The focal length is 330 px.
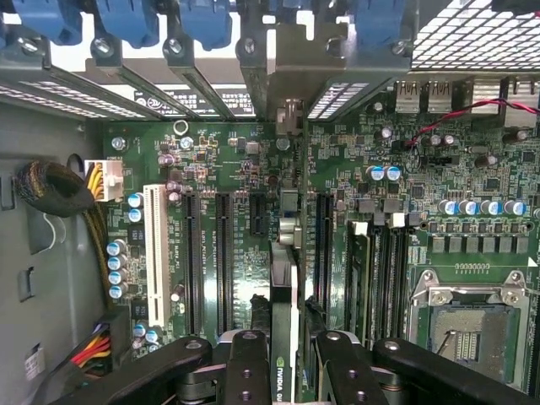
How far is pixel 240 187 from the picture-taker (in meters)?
0.20

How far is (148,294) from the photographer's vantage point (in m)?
0.20

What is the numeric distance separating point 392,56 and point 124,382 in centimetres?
10.9

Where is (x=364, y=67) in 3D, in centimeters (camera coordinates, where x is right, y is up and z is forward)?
(2.6, 3.9, 9.2)

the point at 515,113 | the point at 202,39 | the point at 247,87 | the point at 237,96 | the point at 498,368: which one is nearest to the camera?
the point at 202,39

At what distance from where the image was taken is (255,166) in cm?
20.3

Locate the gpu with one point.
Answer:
(286,279)

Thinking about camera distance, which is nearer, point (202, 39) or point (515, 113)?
point (202, 39)

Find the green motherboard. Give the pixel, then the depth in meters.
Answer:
(236, 168), 0.203 meters

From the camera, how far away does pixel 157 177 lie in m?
0.20

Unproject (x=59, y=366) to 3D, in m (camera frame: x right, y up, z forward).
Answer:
(-0.107, -0.081, 0.167)

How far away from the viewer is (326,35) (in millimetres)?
89

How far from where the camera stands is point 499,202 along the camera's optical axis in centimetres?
20.3

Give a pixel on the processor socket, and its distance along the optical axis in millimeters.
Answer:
(464,329), 212 millimeters

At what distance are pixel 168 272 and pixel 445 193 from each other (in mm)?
179

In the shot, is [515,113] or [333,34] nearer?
[333,34]

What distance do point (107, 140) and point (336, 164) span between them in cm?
14.0

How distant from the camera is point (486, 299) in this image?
0.21m

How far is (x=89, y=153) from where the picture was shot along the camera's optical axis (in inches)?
7.86

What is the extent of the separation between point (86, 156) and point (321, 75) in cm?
15.9
